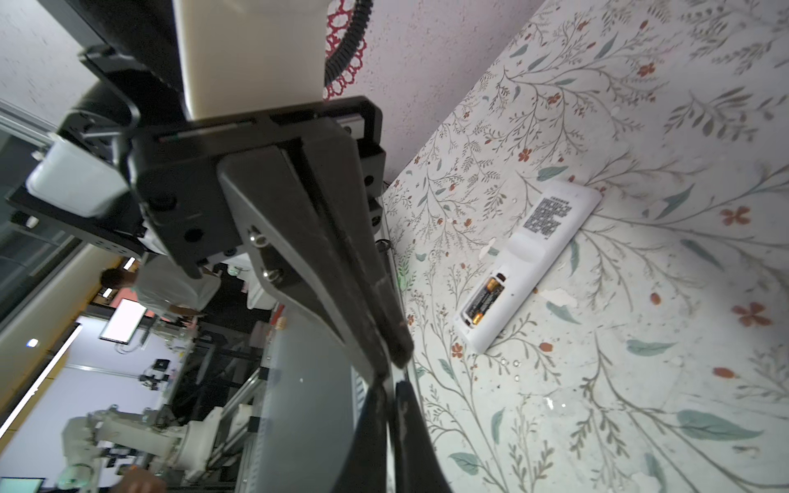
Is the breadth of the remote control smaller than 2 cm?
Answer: No.
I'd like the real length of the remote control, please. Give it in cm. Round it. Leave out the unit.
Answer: 18
